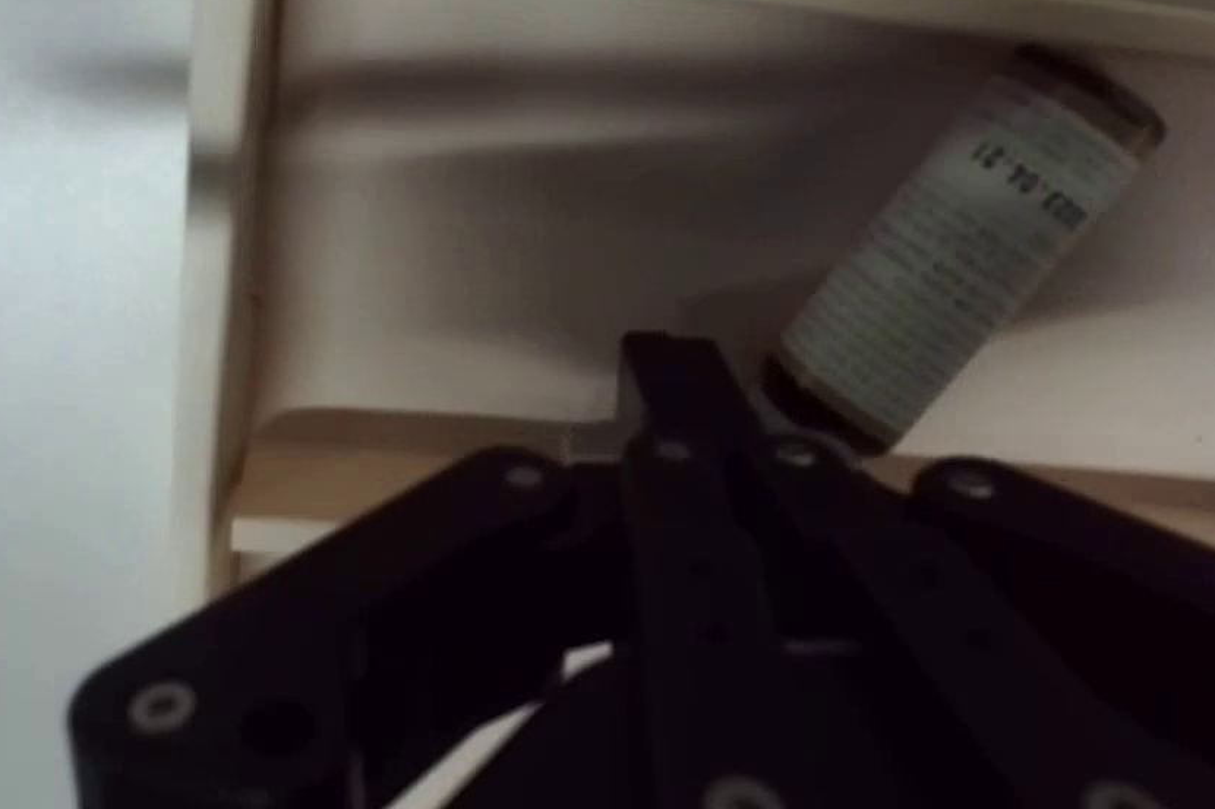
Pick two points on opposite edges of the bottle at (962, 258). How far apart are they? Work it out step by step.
Physical span ~ 2.4 cm
Endpoints: (891, 199), (1020, 306)
Span in the image = sqrt((1020 - 891)**2 + (306 - 199)**2) = 168 px
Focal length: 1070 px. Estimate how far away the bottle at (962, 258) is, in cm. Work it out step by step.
Depth = focal length * physical span / span in the image = 1070 * 2.4 / 168 = 15.3 cm
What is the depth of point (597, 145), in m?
0.16
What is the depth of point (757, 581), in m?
0.10
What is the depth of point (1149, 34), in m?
0.14
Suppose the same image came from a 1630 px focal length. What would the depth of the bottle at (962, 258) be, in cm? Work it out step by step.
Depth = focal length * physical span / span in the image = 1630 * 2.4 / 168 = 23.3 cm
